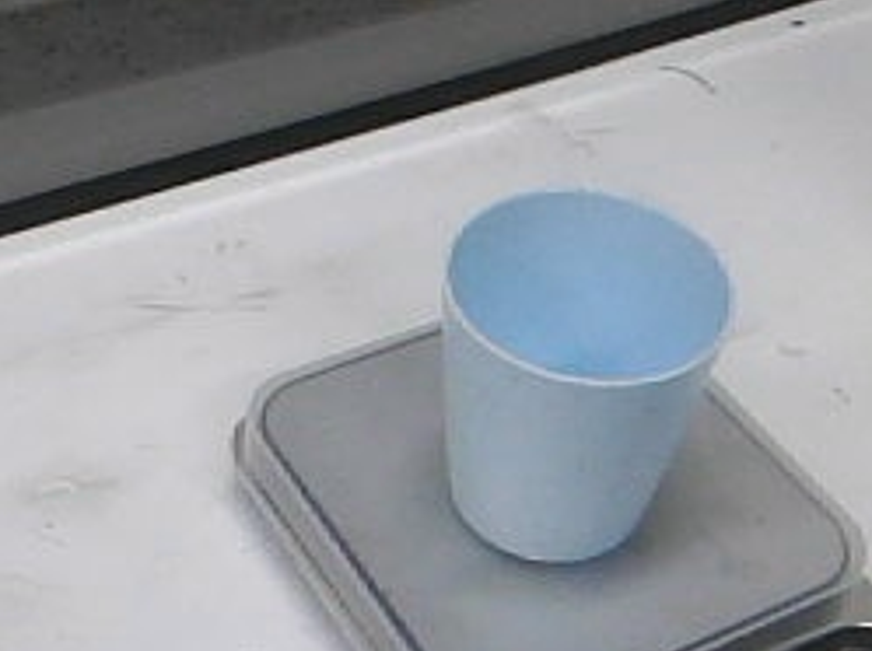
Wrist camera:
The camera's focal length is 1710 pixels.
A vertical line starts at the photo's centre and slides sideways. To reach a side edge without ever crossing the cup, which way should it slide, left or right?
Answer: left
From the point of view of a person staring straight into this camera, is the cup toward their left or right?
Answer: left
